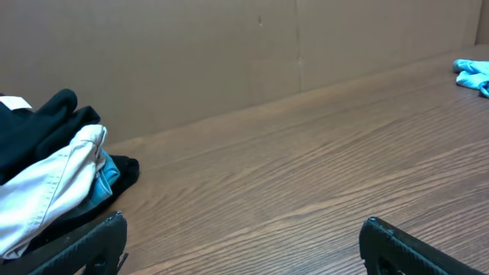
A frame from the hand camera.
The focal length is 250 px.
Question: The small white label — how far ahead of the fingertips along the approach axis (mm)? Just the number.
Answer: 255

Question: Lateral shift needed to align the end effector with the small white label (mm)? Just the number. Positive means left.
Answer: 321

